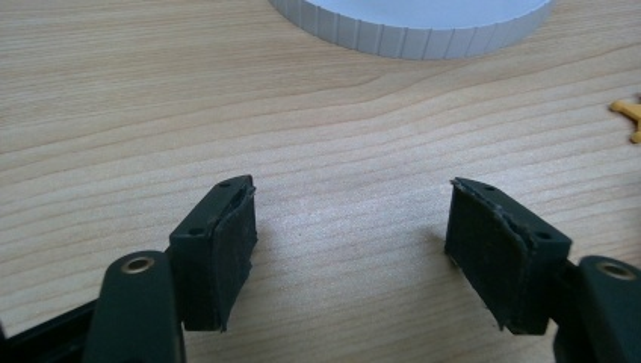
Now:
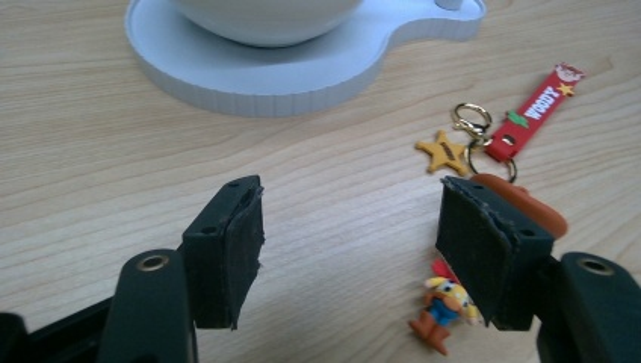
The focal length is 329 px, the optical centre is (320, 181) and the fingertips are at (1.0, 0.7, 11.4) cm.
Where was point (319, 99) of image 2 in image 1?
[482, 39]
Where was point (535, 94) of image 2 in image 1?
out of view
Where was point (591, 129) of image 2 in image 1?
out of view
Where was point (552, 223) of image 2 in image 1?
out of view
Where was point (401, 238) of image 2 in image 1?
[599, 223]
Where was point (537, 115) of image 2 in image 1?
out of view
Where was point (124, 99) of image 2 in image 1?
[251, 29]
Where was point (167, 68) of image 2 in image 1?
out of view
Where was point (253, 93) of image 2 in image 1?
[404, 25]
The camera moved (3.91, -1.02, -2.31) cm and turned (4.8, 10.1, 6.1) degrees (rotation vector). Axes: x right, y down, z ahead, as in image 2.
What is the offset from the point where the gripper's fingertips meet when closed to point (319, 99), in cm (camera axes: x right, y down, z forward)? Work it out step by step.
Match in image 1: (482, 39)
Lens distortion: small
Without the rotation = (482, 39) rotated by (-4.8, -10.1, -6.1) degrees = (399, 66)
Disparity in x = 399 - 319 = 80 px
Pixels from centre = 399 - 320 = 79 px
Depth = (focal length * move right - pixels from centre * move ahead) / disparity = (329 * 3.91 - 79 * (-2.31)) / 80 = (1286.39 - (-182.49)) / 80 = 1468.88 / 80 = 18.4 cm
Right of the camera = (x - centre x) * depth / focal length = (319 - 320) * 18.4 / 329 = -0.1 cm
Down from the camera = (y - centre y) * depth / focal length = (99 - 181) * 18.4 / 329 = -4.6 cm
From the fingertips = (right, down, depth) - fingertips = (-0.1, -4.6, 18.4) - (1.0, 0.7, 11.4) = (-1.1, -5.3, 7.0) cm
Would closing now pinch that exact spot? no
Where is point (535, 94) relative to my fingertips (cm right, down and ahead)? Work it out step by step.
Match in image 1: out of view, so can't triangulate
Depth by eye: about 20.8 cm
Right of the camera = (x - centre x) * depth / focal length = (535 - 320) * 20.8 / 329 = 13.6 cm
Down from the camera = (y - centre y) * depth / focal length = (94 - 181) * 20.8 / 329 = -5.5 cm
From the fingertips = (right, down, depth) - fingertips = (13.6, -5.5, 20.8) - (1.0, 0.7, 11.4) = (12.6, -6.2, 9.4) cm
Would closing now pinch that exact spot? no
